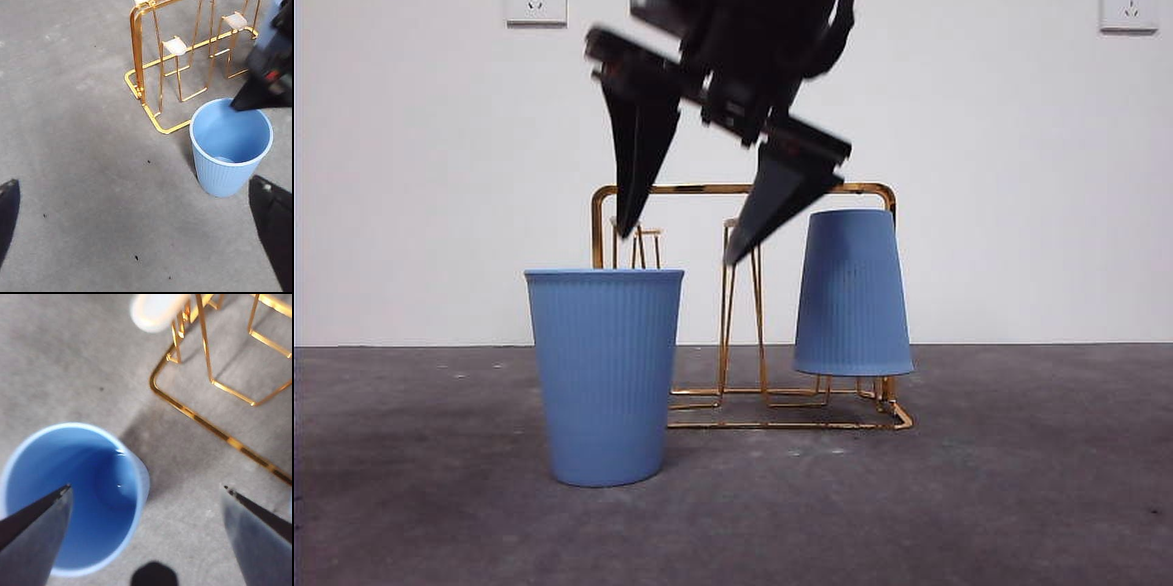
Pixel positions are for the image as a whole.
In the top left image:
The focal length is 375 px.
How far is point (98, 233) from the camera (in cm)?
44.5
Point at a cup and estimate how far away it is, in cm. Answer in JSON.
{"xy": [230, 146], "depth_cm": 46.4}
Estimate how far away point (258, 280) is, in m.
0.400
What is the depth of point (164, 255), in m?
0.424
